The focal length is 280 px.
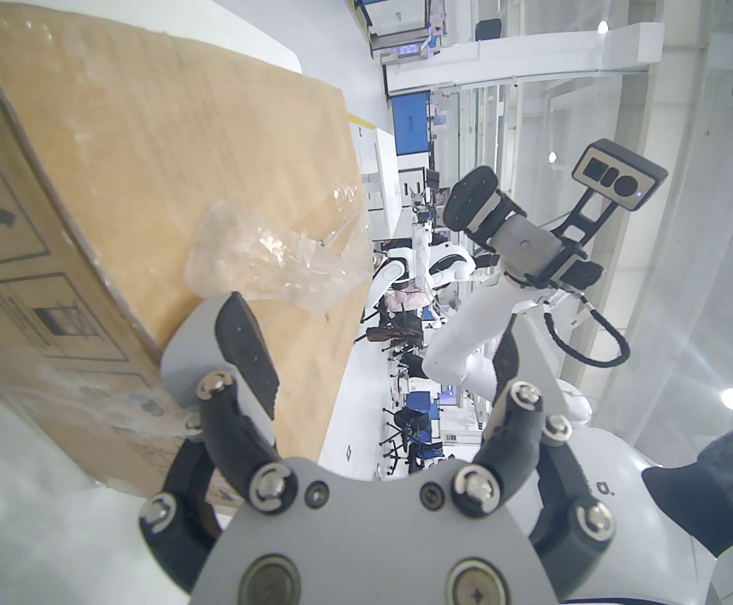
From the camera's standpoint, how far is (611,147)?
8.78 inches

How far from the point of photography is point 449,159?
243.76 inches

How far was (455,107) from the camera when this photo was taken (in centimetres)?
567.5

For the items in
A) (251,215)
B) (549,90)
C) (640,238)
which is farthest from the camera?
(549,90)

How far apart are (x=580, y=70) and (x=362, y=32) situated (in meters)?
3.34

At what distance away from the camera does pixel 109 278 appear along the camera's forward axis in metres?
0.07

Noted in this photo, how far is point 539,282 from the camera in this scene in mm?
241

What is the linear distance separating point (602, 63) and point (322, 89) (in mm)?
5870

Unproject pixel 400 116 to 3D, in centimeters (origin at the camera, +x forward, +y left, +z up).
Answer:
(563.7, -52.7, 390.3)

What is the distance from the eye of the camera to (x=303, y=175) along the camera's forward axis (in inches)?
6.94

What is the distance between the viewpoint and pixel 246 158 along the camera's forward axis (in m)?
0.12

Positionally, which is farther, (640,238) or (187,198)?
(640,238)

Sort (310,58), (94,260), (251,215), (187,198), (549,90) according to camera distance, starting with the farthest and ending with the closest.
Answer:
(549,90) > (310,58) > (251,215) > (187,198) > (94,260)

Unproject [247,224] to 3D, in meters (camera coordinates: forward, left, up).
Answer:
(0.117, 0.055, 0.034)

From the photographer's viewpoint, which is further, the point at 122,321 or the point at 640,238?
the point at 640,238

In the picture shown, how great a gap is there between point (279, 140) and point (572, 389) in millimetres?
750

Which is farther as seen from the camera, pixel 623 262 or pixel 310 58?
pixel 623 262

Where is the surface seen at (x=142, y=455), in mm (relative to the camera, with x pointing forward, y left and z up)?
(131, 117, -77)

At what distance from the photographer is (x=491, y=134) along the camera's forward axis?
575.2 centimetres

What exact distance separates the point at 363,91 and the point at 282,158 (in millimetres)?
4720

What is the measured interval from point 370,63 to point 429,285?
4.58 m

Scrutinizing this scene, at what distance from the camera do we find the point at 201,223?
0.10 metres

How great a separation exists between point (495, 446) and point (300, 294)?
0.13m
